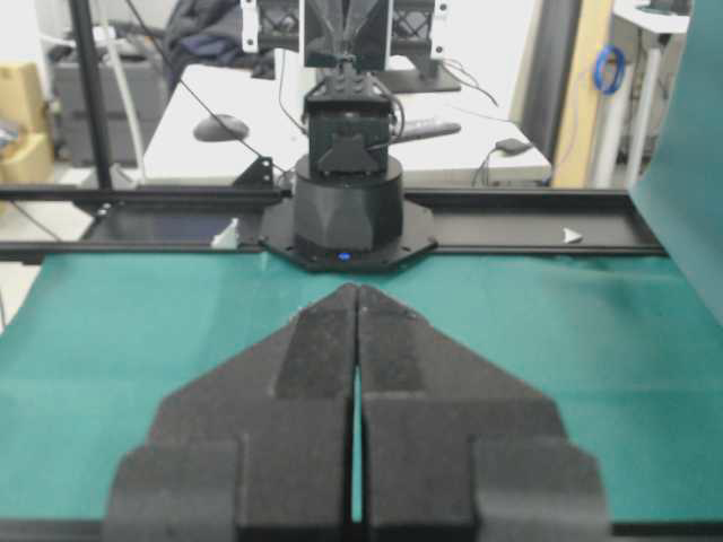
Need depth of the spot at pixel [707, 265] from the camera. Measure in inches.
26.7 in

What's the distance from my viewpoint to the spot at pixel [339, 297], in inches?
5.6 in

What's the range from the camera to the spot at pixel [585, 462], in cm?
8.1 cm

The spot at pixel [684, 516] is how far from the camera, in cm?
49.4 cm

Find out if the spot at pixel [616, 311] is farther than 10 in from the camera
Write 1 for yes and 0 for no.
1

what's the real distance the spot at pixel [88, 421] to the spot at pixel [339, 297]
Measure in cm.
48.1 cm

